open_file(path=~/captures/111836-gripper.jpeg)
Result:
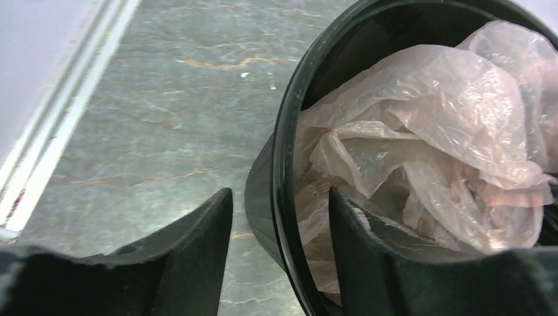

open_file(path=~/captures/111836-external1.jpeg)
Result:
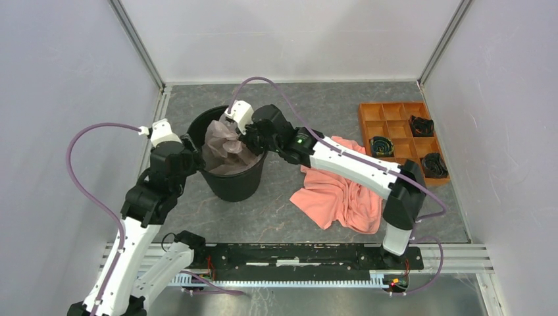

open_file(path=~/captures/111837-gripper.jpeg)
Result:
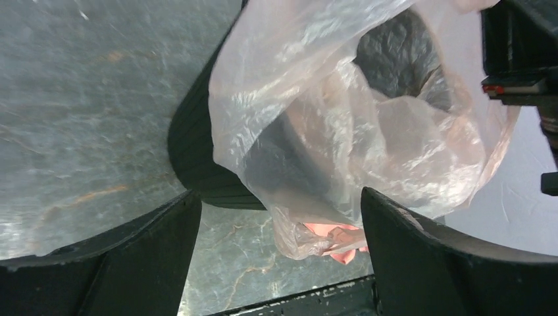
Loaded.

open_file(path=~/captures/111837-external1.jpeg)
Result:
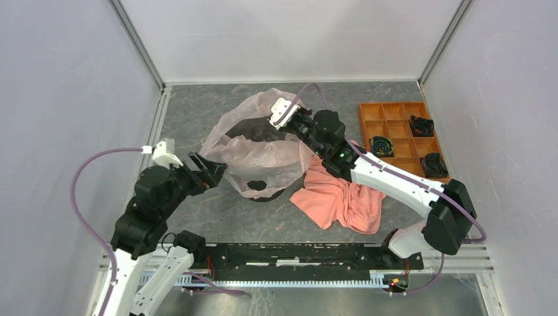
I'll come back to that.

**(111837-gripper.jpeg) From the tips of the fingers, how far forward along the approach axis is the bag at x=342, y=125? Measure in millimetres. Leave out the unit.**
37

